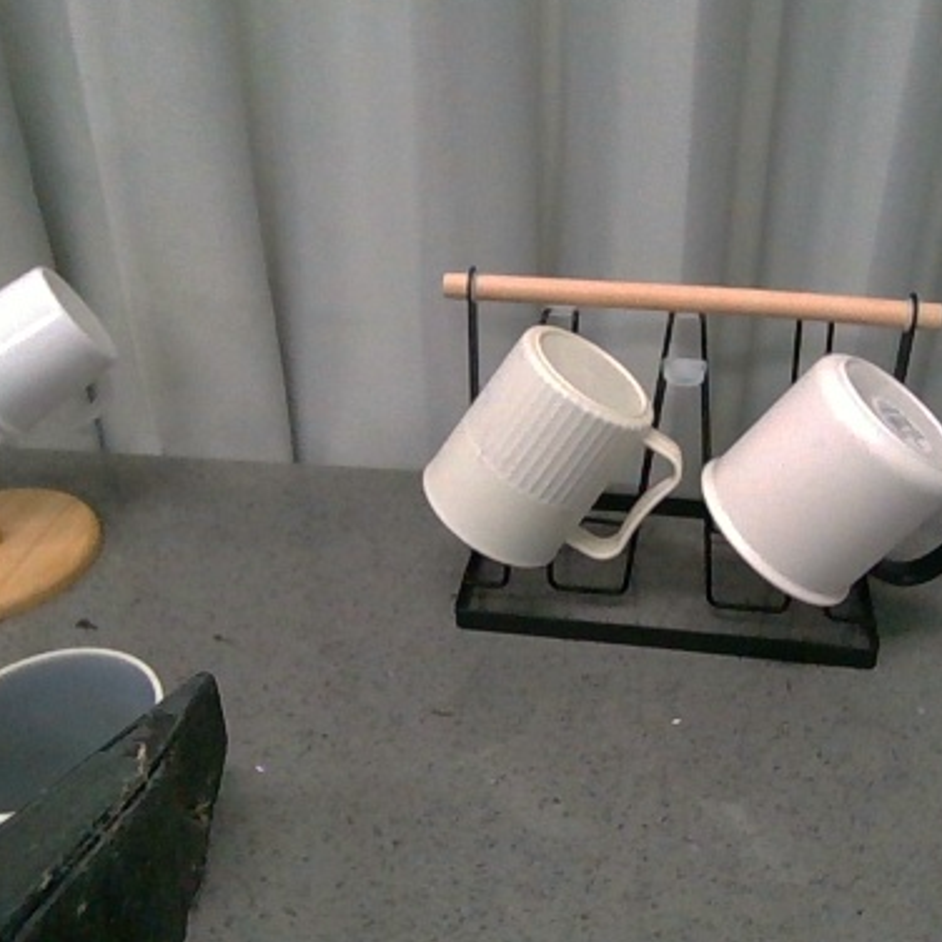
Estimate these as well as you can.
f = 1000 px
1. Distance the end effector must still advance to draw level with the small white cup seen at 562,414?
33.2 cm
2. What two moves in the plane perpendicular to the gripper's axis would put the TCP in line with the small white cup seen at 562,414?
0.4 cm to the right, 13.4 cm down
